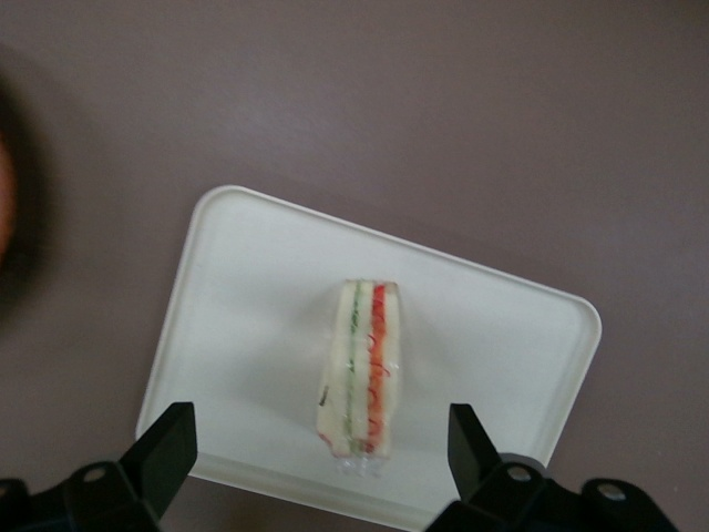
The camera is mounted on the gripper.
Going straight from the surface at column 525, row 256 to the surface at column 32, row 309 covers 43.5 cm.
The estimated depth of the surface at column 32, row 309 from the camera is 36.8 cm.
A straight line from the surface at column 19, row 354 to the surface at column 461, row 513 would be 43.0 cm long.
